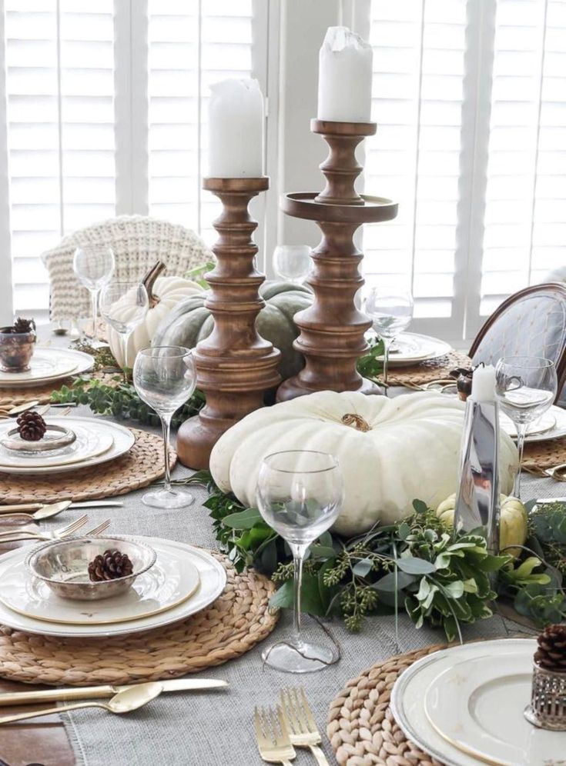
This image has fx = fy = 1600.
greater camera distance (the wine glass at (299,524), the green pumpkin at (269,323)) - The green pumpkin.
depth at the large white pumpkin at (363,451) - 6.1 ft.
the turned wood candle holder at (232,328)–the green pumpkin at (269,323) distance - 0.7 ft.
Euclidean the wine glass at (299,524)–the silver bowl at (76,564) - 0.9 ft.
